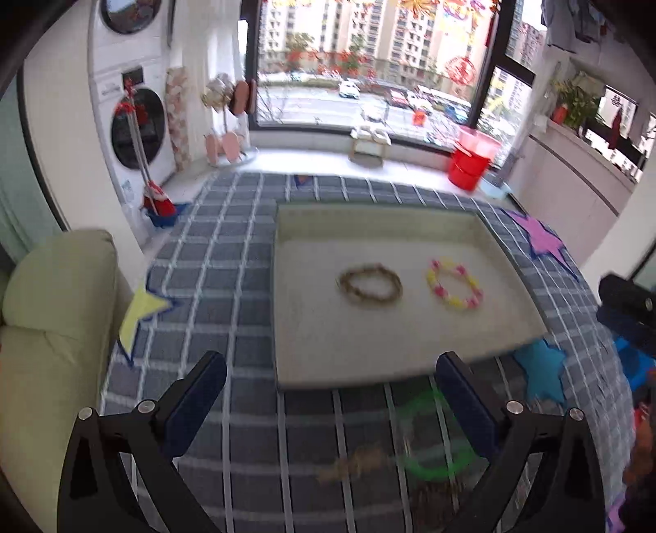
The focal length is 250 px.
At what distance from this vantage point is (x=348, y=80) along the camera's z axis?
141.8 cm

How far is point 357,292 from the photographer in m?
0.237

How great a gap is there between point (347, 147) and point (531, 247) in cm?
172.8

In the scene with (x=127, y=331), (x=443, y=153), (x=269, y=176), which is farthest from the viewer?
(x=443, y=153)

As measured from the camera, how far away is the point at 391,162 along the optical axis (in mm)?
1779

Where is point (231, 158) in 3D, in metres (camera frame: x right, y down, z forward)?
(-0.670, -0.826, 1.485)

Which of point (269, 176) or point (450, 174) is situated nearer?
point (269, 176)

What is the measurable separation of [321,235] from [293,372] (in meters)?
0.163

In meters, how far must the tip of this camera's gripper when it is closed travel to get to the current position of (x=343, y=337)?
0.082

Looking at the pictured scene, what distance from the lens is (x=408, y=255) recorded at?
0.287 meters

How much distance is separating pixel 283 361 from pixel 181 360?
0.096 m

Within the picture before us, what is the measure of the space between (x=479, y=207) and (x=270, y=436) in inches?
18.82

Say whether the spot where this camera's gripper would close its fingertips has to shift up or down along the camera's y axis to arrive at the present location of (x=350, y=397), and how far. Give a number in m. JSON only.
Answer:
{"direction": "down", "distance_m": 0.056}

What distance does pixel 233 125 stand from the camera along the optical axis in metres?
1.444

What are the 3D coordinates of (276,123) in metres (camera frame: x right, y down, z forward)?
(-0.420, -1.220, 1.666)

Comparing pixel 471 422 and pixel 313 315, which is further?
pixel 313 315

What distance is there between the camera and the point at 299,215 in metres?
0.289

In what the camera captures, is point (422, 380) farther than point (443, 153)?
No

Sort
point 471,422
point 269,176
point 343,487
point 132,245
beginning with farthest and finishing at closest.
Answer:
point 132,245 > point 269,176 > point 343,487 > point 471,422

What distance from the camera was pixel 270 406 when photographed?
0.557ft

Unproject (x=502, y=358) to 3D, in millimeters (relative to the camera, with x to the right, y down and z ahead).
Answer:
(180, 82, 210)

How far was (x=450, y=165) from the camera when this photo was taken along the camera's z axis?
5.547 ft

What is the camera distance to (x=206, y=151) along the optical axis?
148.7 centimetres

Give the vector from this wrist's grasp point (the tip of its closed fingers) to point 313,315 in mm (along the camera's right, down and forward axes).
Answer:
(-15, -4, 92)

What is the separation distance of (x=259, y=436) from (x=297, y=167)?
65.15 inches

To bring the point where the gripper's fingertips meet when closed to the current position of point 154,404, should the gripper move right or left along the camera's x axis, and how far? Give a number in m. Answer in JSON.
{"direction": "left", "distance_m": 0.058}

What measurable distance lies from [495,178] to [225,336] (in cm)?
224.0
